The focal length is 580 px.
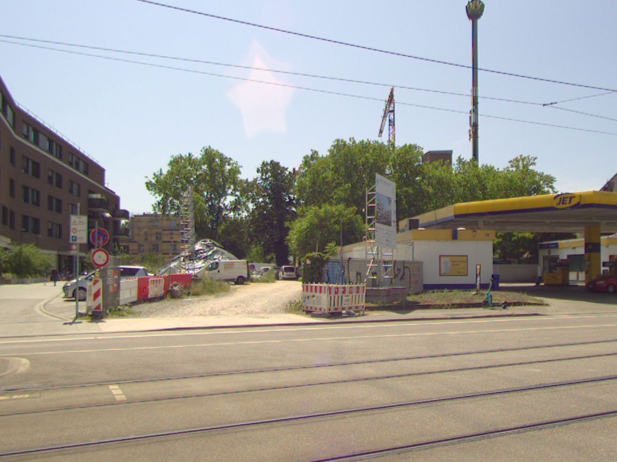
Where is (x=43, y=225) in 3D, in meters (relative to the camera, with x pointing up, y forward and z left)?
(0.53, 65.39, 29.74)

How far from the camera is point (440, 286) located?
3134cm

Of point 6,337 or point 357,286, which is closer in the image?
point 6,337

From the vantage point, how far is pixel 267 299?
2551 centimetres

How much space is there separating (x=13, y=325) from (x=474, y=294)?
61.1ft

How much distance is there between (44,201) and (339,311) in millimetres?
54931

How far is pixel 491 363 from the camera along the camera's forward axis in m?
9.32

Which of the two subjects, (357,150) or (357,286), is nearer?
(357,286)

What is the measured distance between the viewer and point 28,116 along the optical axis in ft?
202

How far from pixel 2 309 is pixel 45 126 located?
171 feet

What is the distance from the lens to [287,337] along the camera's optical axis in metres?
12.8

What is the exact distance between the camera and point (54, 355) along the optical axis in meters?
10.3

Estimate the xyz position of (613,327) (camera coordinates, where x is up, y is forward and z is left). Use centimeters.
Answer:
(-236, 1461, -770)

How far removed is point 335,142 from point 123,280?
193ft

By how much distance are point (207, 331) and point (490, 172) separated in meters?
72.0

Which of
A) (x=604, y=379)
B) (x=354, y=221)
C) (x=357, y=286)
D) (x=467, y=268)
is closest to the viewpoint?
(x=604, y=379)

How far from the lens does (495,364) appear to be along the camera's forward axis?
9315 mm

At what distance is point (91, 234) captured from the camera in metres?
19.7

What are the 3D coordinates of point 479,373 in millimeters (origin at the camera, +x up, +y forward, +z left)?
(-2017, 8491, -2519)

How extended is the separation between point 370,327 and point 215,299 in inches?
454

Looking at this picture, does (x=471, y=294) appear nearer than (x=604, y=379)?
No

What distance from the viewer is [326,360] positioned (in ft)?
32.2

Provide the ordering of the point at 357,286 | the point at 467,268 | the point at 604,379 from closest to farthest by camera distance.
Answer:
the point at 604,379 → the point at 357,286 → the point at 467,268
